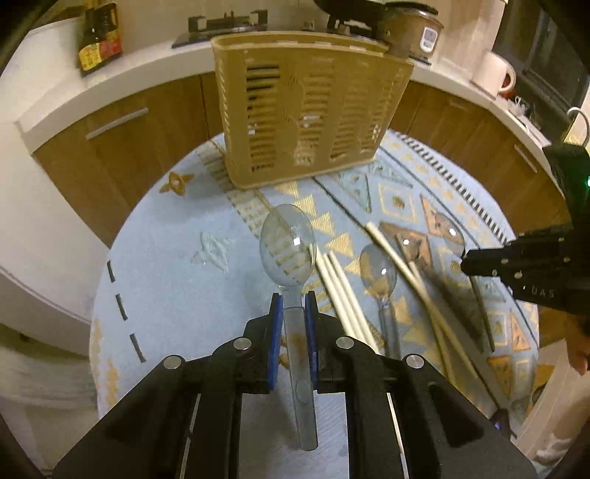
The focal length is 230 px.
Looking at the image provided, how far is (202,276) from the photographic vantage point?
0.600 ft

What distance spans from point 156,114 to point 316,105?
13.17 inches

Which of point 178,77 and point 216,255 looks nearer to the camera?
point 216,255

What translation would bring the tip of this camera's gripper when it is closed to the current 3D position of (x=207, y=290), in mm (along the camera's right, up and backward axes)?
(-73, -3, -47)

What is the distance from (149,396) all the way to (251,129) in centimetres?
19.1

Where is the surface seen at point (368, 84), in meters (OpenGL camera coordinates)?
(0.067, 0.146, -0.160)

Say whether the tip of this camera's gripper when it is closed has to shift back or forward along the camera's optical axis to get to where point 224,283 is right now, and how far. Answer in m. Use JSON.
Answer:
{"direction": "forward", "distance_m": 0.052}

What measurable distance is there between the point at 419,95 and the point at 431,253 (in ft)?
1.881

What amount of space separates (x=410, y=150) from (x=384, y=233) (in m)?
0.186

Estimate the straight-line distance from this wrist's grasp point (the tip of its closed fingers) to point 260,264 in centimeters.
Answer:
7.2

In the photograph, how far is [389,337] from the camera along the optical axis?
171 mm

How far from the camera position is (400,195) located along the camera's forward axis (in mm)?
253

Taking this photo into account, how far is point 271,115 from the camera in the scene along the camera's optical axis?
16.4 cm

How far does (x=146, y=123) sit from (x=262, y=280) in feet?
1.268

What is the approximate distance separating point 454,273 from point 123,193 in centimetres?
64.8

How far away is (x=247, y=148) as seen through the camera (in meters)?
0.189

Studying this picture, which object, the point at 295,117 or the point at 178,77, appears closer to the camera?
the point at 295,117

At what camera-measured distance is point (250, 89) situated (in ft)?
0.449

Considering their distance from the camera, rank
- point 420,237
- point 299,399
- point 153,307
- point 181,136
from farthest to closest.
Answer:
point 181,136, point 420,237, point 153,307, point 299,399

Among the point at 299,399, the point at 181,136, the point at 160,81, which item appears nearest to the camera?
the point at 299,399

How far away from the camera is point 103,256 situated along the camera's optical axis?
501mm

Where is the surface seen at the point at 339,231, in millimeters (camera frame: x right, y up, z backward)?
(44, 13, -218)

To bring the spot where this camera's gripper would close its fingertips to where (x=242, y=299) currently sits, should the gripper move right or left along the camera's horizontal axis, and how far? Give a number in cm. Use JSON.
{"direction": "left", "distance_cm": 4.2}

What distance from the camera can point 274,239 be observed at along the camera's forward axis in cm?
14.0

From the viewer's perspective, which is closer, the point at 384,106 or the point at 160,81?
the point at 384,106

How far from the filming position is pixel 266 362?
0.074 m

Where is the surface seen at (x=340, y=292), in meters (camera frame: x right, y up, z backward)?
(0.038, -0.039, -0.185)
